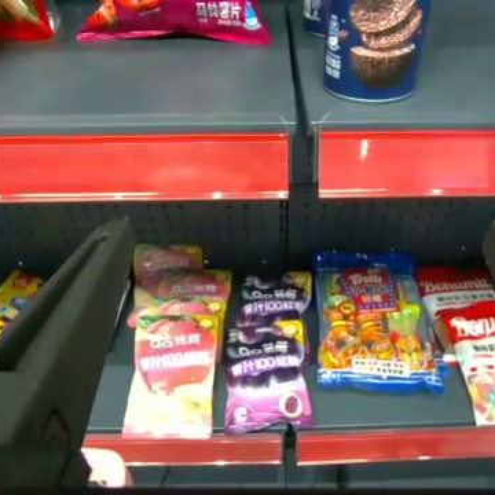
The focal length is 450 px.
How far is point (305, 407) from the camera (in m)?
0.57
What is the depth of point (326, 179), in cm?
27.4
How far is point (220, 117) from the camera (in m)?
0.28
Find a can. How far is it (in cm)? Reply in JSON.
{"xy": [376, 33], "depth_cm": 26.9}
